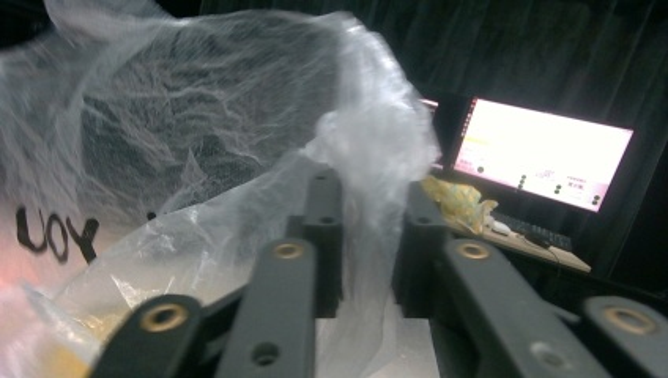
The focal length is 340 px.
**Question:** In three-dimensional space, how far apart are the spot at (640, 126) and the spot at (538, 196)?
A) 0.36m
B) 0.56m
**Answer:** B) 0.56m

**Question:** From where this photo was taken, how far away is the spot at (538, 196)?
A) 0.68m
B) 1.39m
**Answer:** B) 1.39m

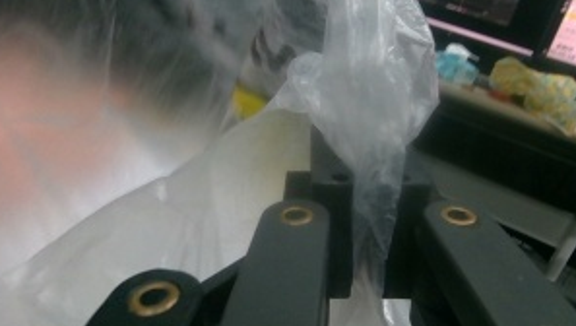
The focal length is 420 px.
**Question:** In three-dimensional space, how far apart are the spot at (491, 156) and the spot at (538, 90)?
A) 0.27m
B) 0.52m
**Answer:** B) 0.52m

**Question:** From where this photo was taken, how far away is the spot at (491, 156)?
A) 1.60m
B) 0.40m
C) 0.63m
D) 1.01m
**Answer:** A) 1.60m

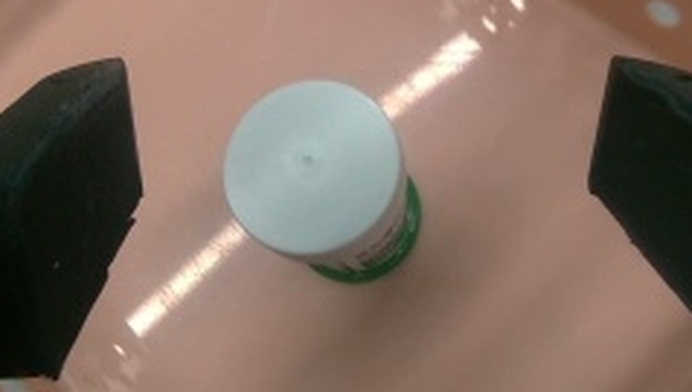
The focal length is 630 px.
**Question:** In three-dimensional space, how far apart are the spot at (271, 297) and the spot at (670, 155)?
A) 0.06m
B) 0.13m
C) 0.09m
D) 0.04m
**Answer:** B) 0.13m

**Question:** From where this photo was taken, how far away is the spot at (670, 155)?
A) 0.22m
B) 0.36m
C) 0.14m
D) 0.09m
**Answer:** D) 0.09m

